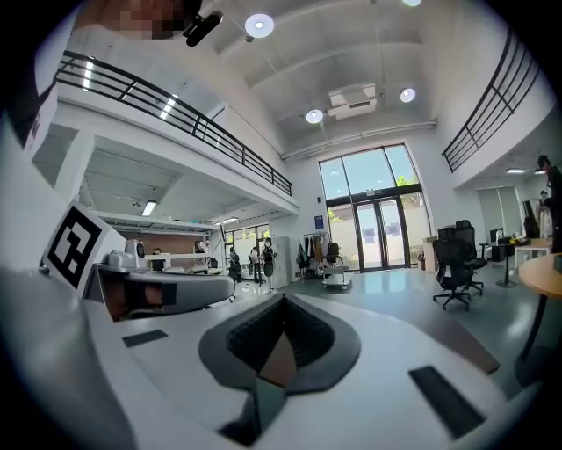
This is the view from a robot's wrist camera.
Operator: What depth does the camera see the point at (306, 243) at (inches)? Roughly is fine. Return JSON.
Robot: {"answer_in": 176}
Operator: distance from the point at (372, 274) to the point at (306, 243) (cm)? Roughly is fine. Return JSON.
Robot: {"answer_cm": 246}
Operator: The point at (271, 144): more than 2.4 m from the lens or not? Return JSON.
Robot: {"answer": true}
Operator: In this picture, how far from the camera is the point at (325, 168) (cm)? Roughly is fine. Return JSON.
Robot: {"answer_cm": 518}
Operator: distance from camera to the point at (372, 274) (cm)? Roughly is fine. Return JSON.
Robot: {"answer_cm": 375}
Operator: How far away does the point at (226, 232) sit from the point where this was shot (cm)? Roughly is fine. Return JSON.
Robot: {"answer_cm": 698}
